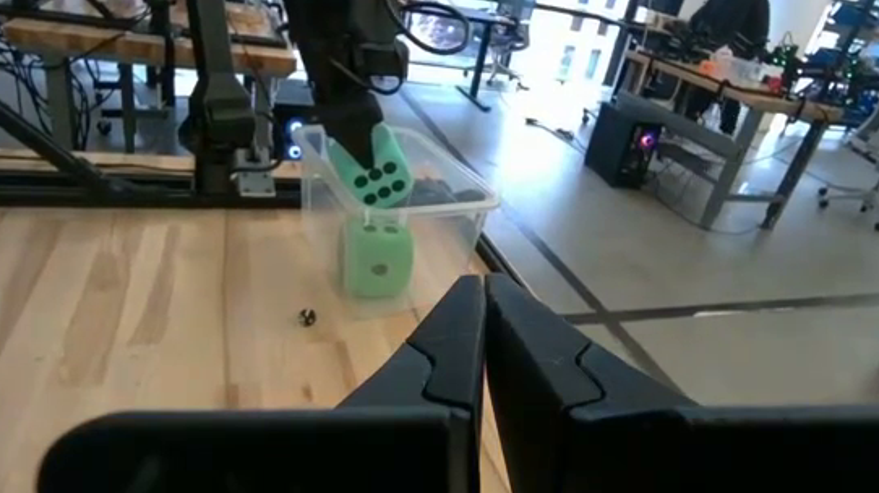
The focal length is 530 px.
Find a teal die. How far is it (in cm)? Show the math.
Pixel: (375, 242)
Opposite edges: (341, 258), (412, 258)
Span in pixels = 412 - 341 = 71 px
Actual span ≈ 7.8 cm
Distance from the camera = focal length × actual span / span in pixels = 530 × 7.8 / 71 = 58.2 cm
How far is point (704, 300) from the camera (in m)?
2.425
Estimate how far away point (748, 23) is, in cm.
337.5
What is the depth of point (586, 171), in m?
3.734
